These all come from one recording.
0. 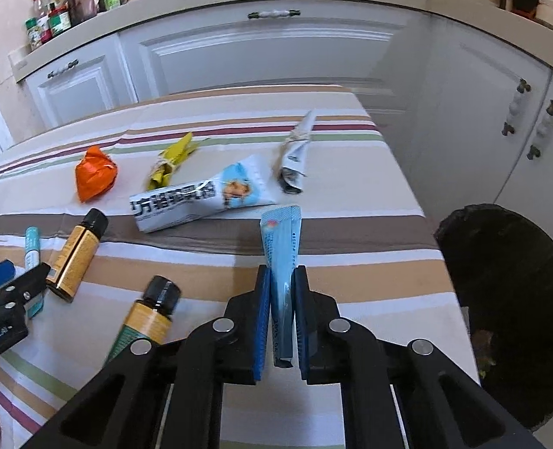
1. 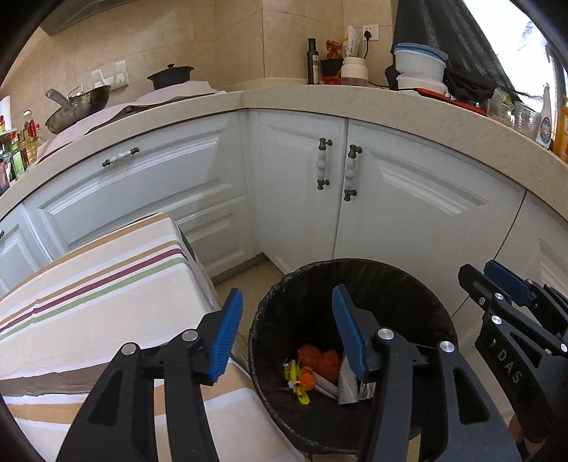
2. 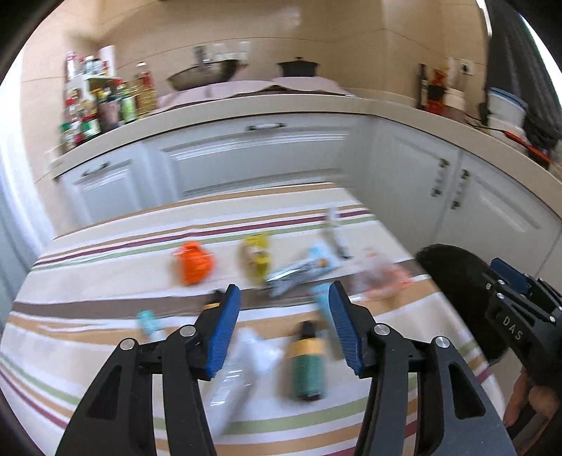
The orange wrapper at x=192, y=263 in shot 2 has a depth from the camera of 0.219 meters.
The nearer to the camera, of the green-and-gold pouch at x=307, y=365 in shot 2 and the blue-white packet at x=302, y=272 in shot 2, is the green-and-gold pouch.
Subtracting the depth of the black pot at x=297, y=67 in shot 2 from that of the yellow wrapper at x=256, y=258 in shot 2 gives -0.478 meters.
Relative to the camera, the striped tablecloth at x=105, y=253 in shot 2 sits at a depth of 0.276 meters.
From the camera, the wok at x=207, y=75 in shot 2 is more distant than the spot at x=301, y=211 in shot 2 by 0.249 meters.
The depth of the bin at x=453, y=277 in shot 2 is 0.366 meters.
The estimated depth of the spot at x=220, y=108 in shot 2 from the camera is 0.529 meters.
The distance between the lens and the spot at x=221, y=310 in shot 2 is 0.092 meters.
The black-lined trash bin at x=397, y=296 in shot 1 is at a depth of 0.304 meters.
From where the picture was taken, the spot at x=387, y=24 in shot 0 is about 0.484 meters away.
